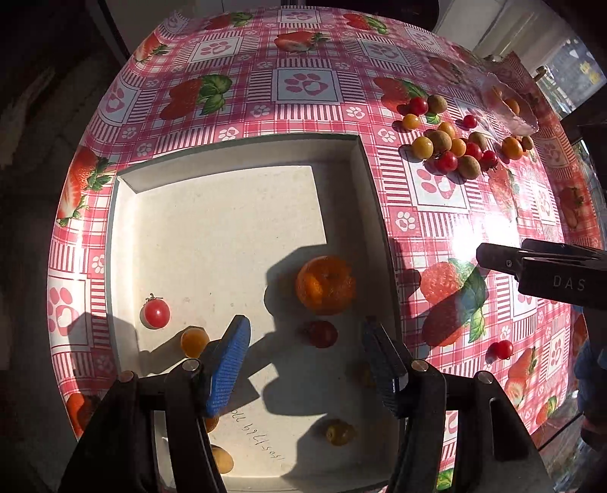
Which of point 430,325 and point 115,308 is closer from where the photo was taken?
point 115,308

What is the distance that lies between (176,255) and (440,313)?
23.1 centimetres

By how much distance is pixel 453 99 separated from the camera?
23.4cm

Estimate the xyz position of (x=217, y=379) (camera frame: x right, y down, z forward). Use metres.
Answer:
(-0.030, 0.042, 0.069)

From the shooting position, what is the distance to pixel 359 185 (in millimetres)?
178

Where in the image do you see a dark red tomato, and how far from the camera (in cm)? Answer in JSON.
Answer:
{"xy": [321, 334], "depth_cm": 15.3}

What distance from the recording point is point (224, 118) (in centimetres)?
19.8

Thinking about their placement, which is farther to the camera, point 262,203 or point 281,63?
point 281,63

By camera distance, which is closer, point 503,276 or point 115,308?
point 115,308

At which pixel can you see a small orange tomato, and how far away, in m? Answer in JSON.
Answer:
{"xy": [194, 342], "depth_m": 0.143}

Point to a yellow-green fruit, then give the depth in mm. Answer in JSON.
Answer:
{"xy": [340, 432], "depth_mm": 140}

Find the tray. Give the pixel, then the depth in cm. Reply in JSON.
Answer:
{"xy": [374, 197], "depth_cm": 15.6}

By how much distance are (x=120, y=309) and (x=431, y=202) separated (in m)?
0.295

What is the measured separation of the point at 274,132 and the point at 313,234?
108mm

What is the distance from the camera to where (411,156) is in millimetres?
205

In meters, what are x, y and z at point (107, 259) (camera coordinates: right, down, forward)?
(-0.158, 0.000, 0.137)

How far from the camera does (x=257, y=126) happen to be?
0.197 metres

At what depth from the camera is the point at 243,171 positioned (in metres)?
0.187

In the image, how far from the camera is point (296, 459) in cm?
14.8

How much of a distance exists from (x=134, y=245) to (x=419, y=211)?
261 millimetres

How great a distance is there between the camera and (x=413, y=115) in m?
0.197

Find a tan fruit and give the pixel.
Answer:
(222, 460)
